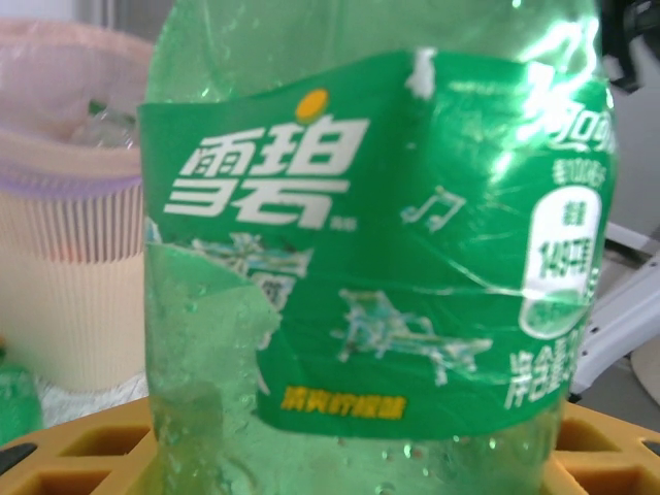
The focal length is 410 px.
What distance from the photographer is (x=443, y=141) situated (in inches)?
1.97

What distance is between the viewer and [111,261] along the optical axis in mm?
331

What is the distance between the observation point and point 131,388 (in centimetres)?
45.0

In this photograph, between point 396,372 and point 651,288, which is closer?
point 396,372

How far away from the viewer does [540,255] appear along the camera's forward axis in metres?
0.05

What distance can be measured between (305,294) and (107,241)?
1.026ft

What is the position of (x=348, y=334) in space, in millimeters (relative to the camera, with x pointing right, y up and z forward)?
(3, -11, 53)

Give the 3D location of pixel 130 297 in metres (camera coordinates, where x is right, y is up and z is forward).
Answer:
(-0.180, -0.046, 0.372)

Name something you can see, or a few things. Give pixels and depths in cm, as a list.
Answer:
- bin (62,258): 30.9 cm

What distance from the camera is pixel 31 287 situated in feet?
1.08

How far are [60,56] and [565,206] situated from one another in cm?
52.7

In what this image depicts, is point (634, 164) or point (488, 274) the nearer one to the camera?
point (488, 274)

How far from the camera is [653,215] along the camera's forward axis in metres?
0.71

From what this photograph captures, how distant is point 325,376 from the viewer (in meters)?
0.05

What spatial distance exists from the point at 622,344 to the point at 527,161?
0.46 m

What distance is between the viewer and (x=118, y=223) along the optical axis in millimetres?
308

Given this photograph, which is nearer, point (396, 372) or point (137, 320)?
point (396, 372)

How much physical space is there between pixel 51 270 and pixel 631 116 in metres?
0.80
